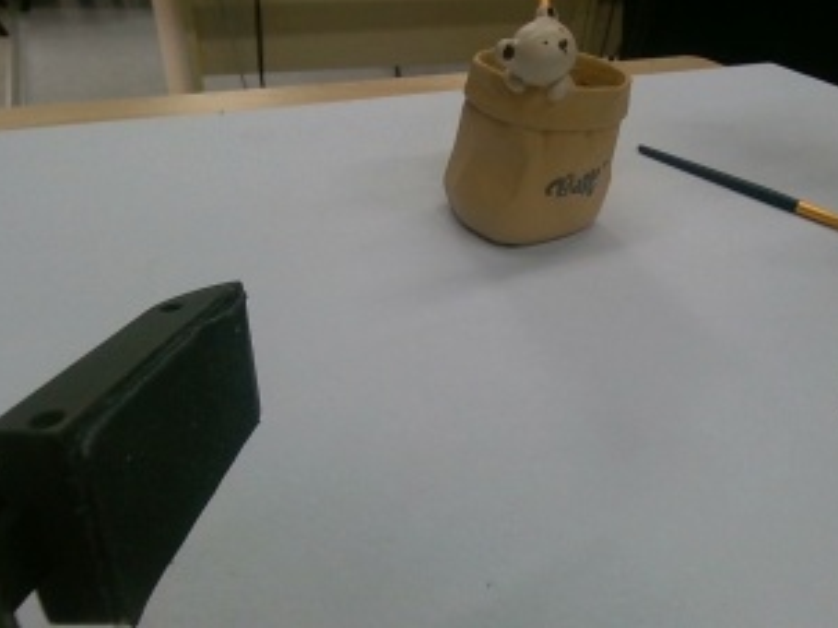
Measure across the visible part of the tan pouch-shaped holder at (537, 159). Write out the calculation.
Real size ≈ 7.3 cm
Edges: (460, 130), (609, 164)
Size in the image = √((609 - 460)² + (164 - 130)²) = 153 px
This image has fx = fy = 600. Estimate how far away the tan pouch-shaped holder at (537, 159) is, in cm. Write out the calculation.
Distance = focal length · real size / size in the image = 600 · 7.3 / 153 = 28.6 cm
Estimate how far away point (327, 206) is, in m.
0.30
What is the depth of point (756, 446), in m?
0.21
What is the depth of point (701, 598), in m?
0.16
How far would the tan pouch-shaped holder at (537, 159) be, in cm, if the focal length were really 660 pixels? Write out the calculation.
Distance = focal length · real size / size in the image = 660 · 7.3 / 153 = 31.5 cm
